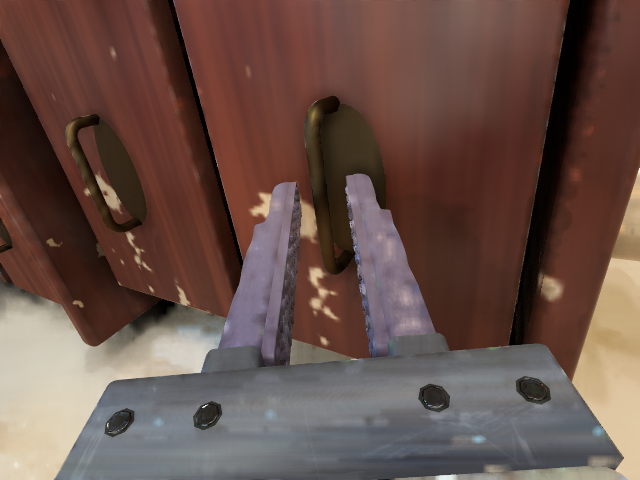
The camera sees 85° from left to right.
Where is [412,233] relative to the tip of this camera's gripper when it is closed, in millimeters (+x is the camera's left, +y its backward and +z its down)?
(-44, -3, 19)

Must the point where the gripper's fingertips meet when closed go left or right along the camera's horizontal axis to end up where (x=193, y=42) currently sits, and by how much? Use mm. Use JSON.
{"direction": "left", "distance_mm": 66}

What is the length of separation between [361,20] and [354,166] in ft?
0.194

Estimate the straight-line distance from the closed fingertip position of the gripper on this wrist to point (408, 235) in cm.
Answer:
4.7

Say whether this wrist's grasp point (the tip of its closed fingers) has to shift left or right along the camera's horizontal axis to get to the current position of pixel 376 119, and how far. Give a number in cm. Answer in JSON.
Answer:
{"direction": "right", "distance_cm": 2.3}

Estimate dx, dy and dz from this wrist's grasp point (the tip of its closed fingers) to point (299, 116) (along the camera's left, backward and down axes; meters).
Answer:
(0.011, -0.002, -0.038)

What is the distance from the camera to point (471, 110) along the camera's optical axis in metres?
0.133

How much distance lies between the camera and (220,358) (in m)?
0.076

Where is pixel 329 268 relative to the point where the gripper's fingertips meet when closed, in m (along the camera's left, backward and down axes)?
(-0.003, -0.006, 0.036)

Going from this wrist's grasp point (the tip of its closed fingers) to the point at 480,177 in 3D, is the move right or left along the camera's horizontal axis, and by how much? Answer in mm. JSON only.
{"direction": "right", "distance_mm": 64}

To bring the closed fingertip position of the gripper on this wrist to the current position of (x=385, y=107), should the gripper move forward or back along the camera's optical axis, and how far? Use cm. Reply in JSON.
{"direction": "back", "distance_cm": 1.9}

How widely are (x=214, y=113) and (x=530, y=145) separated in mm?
155

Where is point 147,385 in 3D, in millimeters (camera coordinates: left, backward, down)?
(32, -64, 27)

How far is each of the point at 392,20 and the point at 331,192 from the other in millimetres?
79

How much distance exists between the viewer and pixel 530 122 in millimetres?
126

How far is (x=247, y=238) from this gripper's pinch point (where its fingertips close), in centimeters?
8.3

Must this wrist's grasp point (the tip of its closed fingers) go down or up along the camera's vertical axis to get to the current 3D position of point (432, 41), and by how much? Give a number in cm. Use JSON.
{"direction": "up", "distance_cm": 5.1}

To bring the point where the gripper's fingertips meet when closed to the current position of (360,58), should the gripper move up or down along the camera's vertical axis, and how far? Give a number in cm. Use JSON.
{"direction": "up", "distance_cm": 5.3}

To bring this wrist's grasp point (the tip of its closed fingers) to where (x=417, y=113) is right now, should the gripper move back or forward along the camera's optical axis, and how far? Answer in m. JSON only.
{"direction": "back", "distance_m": 0.024}

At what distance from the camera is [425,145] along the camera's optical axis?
147mm
